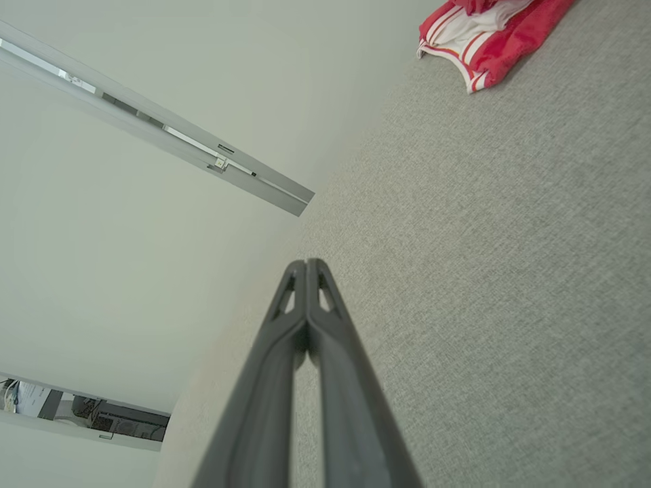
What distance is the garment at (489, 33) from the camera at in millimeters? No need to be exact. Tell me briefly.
Roughly 254mm.

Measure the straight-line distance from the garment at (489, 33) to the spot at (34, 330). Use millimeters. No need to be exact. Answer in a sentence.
It comes to 1247mm.

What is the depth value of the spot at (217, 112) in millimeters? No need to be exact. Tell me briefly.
Roughly 667mm.

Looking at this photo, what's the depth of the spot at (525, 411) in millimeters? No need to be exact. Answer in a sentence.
I'd estimate 154mm.

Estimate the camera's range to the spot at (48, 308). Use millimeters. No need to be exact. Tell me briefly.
Approximately 871mm.

